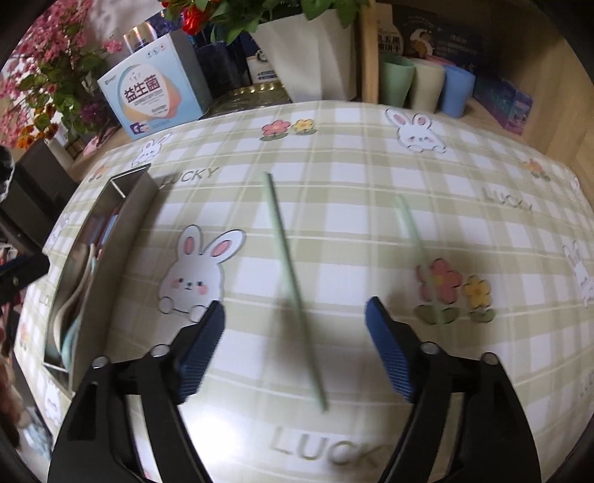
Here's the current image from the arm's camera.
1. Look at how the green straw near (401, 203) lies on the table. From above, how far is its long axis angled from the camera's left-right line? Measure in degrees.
86
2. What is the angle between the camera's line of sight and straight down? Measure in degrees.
34
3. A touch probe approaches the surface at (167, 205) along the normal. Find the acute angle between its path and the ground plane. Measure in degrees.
90
